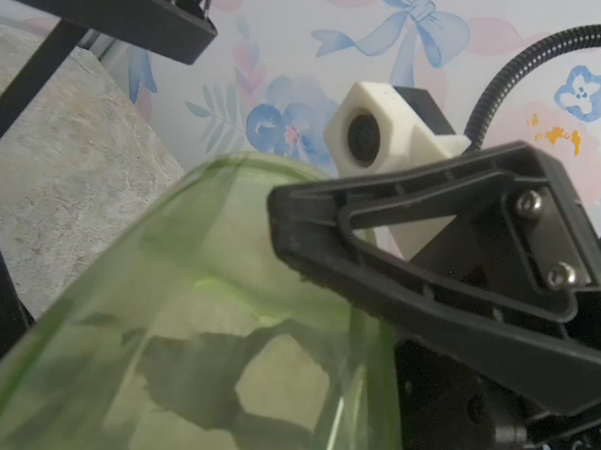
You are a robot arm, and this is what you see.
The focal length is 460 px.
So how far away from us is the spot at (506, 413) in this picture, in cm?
Close to 12.0 centimetres.
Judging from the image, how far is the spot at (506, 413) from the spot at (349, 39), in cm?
The distance is about 58.8 centimetres.
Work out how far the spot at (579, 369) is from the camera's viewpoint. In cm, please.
Somewhere near 8.7 centimetres.
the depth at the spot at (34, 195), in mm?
The spot at (34, 195) sits about 454 millimetres away.
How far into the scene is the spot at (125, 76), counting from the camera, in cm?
76.0 centimetres, roughly.
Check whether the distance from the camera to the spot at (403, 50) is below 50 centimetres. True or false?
False
